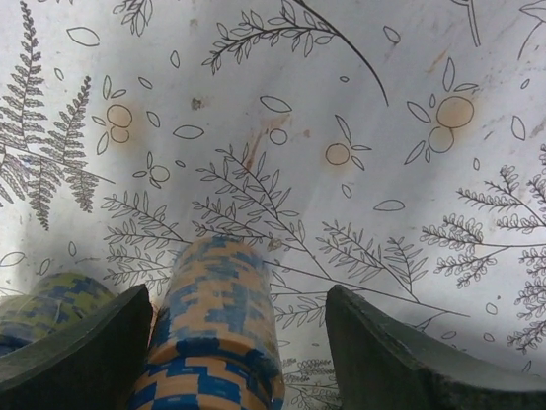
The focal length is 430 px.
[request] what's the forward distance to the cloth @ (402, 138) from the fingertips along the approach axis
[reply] Estimated 44 mm.
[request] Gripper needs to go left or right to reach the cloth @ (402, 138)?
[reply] Right, judging by the image.
